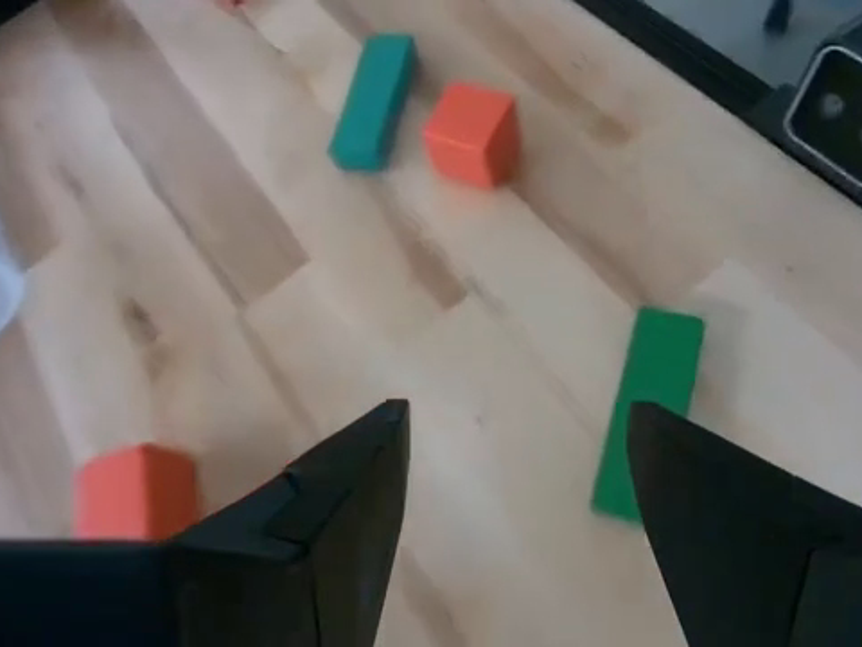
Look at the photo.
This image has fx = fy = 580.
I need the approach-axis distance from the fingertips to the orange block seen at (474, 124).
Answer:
6.1 in
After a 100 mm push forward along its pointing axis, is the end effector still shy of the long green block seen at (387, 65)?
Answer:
Yes
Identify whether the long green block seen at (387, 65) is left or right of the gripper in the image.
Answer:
Left
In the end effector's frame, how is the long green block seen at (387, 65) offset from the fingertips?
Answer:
Left by 2.1 in, up by 3.1 in and forward by 8.2 in
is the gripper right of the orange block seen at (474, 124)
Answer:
Yes
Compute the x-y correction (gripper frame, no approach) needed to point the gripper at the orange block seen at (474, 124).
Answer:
Left by 0.4 in and up by 2.1 in
